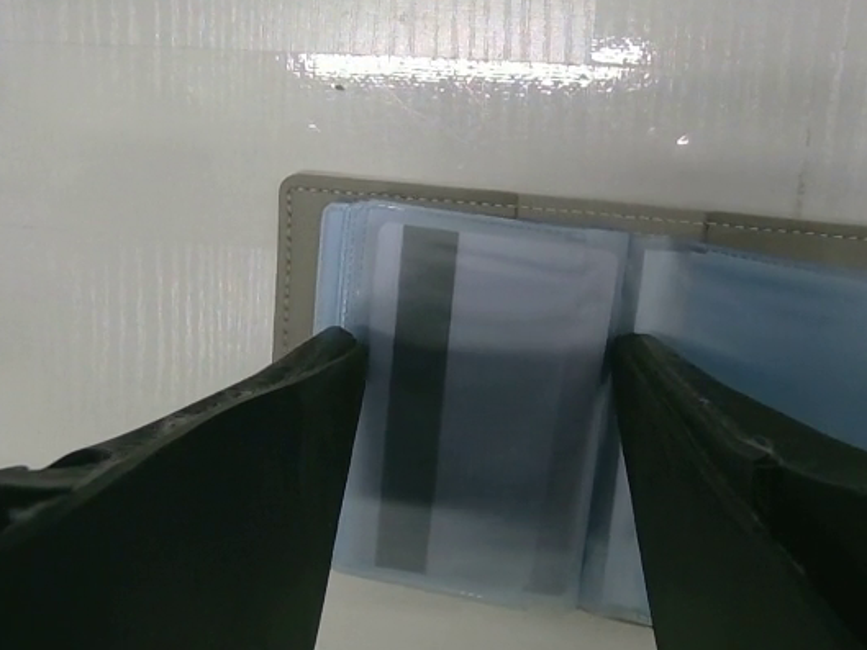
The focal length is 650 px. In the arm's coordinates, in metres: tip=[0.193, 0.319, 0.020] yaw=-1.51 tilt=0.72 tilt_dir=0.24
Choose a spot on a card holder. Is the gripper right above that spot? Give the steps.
Card holder: pixel (807, 315)
Spot straight below the gripper: (488, 349)
Offset right in the picture: about 0.069 m
Offset up in the picture: about 0.012 m
Picture right, in the arm's axes = (cos(yaw), sin(yaw)) = (cos(-1.51), sin(-1.51)) = (0.061, -0.998)
Picture up, in the arm's axes = (-sin(yaw), cos(yaw)) = (0.998, 0.061)
Move = offset right * picture right + offset up * picture up = 0.069 * (0.061, -0.998) + 0.012 * (0.998, 0.061) = (0.016, -0.068) m
Goal = tip + move = (0.193, 0.319) + (0.016, -0.068) = (0.209, 0.251) m
Distance to move = sqrt(0.016^2 + (-0.068)^2) = 0.070 m
Lined up (within 0.02 m)? 0.070 >= 0.02, so no
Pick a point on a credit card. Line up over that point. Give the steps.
Credit card: pixel (512, 388)
Spot straight below the gripper: (488, 349)
Offset right in the picture: about 0.006 m
Offset up in the picture: about -0.008 m
Picture right, in the arm's axes = (cos(yaw), sin(yaw)) = (cos(-1.51), sin(-1.51)) = (0.061, -0.998)
Picture up, in the arm's axes = (-sin(yaw), cos(yaw)) = (0.998, 0.061)
Move = offset right * picture right + offset up * picture up = 0.006 * (0.061, -0.998) + (-0.008) * (0.998, 0.061) = (-0.008, -0.006) m
Goal = tip + move = (0.193, 0.319) + (-0.008, -0.006) = (0.185, 0.313) m
Distance to move = sqrt((-0.008)^2 + (-0.006)^2) = 0.010 m
Lined up already (within 0.02 m)? 0.010 < 0.02, so yes
